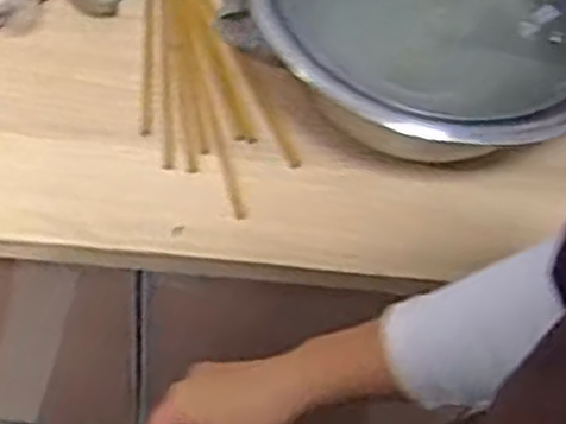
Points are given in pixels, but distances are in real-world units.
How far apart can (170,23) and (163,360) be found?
1.204ft

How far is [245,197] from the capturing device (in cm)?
73.3

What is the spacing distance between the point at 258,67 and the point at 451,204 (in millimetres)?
205

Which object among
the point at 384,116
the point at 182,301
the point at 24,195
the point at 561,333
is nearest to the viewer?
the point at 561,333

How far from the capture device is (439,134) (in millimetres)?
642

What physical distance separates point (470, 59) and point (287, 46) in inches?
7.05

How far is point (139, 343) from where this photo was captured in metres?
0.96

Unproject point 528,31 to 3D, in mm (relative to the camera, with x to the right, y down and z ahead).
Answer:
(181, -134, 675)

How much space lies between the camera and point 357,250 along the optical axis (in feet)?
2.37

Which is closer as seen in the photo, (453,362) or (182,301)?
(453,362)

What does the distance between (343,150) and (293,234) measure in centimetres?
9.4

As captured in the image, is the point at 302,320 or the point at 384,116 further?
the point at 302,320

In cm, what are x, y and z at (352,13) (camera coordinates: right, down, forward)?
(5.9, -16.7, 75.8)

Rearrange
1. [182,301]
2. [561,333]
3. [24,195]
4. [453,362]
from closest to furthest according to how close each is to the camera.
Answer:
[561,333], [453,362], [24,195], [182,301]

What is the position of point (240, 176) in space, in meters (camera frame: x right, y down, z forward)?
(-0.035, -0.029, 0.744)

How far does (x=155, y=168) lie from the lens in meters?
0.74

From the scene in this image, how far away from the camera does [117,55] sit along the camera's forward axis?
2.560 feet

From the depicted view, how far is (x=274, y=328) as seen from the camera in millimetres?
933

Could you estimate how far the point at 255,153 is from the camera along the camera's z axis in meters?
0.75

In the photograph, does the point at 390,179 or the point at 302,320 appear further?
the point at 302,320

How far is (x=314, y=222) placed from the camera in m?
0.73

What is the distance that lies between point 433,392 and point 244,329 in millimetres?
441

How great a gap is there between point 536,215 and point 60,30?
436 millimetres
